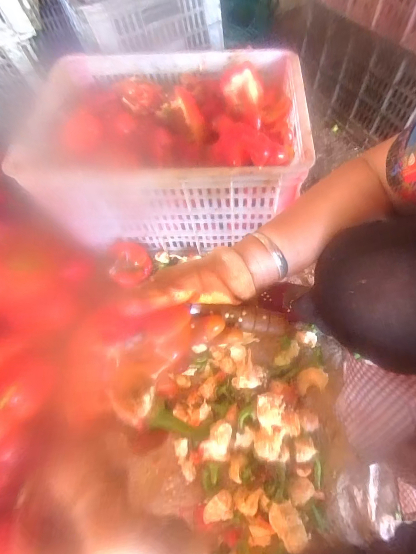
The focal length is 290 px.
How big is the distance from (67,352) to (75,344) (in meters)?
0.020

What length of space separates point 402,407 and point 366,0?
819 mm

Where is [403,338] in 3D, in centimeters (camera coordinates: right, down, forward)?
(16.0, 4.9, 23.0)

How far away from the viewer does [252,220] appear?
1.944 feet

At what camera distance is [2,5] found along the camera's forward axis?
64.5 cm

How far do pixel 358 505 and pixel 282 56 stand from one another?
855mm

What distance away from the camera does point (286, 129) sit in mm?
560

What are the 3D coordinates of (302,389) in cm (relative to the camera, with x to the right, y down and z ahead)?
(18.1, 21.0, 55.5)

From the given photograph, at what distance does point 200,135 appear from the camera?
20.00 inches

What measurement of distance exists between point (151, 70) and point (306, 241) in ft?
1.964

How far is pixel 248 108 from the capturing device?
1.761ft

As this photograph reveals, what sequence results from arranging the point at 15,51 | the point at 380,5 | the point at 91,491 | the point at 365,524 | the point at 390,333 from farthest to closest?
1. the point at 15,51
2. the point at 380,5
3. the point at 365,524
4. the point at 390,333
5. the point at 91,491

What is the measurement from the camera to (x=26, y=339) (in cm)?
58.7

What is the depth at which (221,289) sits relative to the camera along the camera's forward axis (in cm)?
26.3

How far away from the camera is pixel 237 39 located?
3.369ft

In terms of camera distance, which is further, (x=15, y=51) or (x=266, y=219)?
(x=15, y=51)

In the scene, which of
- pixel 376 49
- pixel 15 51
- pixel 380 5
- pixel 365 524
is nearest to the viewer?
pixel 365 524

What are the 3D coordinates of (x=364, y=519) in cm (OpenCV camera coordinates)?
(26.0, 39.7, 49.0)

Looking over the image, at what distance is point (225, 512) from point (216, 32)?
3.633 ft

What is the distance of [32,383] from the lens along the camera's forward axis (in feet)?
1.899

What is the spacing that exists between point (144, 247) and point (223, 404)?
391 millimetres

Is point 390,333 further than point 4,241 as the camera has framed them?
No

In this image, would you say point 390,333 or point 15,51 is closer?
point 390,333
